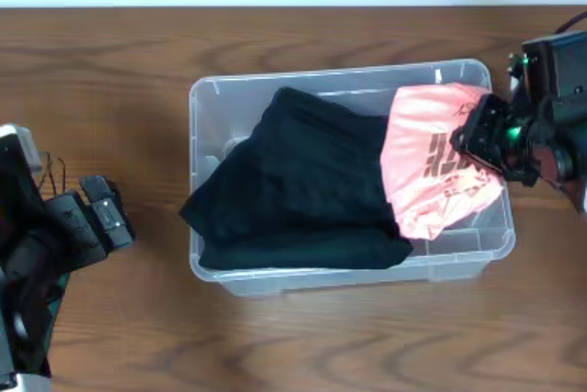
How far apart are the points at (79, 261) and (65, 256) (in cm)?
1.7
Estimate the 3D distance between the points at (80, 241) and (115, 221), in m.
0.03
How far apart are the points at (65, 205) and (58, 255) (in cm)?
4.3
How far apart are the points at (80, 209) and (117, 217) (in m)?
0.03
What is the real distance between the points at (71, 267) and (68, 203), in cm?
5.9
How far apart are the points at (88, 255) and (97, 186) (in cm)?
5.9
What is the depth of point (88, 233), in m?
0.58
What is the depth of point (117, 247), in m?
0.61
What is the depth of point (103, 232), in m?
0.61
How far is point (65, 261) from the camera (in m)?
0.58
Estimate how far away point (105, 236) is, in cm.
60.9
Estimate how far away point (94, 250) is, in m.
0.59
